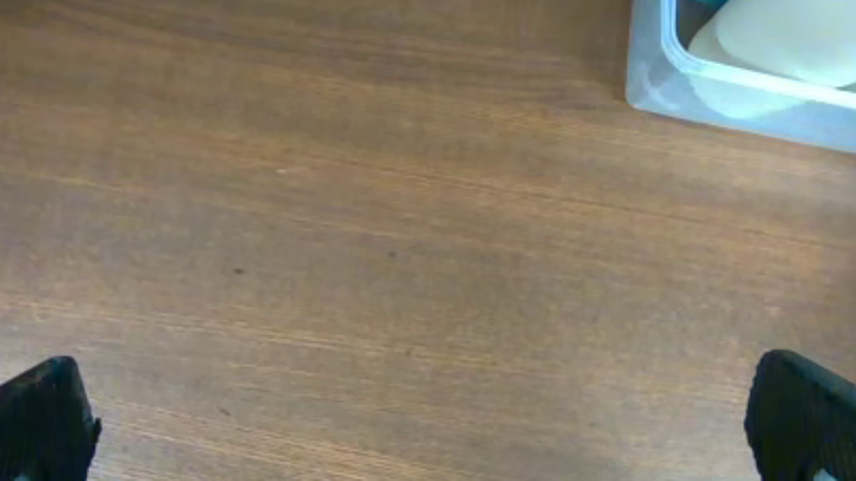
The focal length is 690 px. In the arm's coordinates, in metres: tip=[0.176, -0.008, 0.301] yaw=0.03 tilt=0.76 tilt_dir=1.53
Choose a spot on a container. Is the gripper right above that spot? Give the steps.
Container: pixel (842, 121)
Going straight down, the gripper lands at: (389, 368)
Offset right in the picture ≈ 0.253 m
Offset up in the picture ≈ 0.134 m
Picture right, in the arm's axes = (cos(yaw), sin(yaw)) = (cos(0.03), sin(0.03)) = (1.000, 0.030)
Picture up, in the arm's axes = (-sin(yaw), cos(yaw)) = (-0.030, 1.000)
Move = offset right · picture right + offset up · picture up = 0.253 · (1.000, 0.030) + 0.134 · (-0.030, 1.000) = (0.249, 0.142) m
Target = tip + move = (0.176, -0.008) + (0.249, 0.142) = (0.425, 0.134) m
Length of the move = √(0.249² + 0.142²) = 0.287 m
Lined up (within 0.02 m)? 0.287 ≥ 0.02, so no
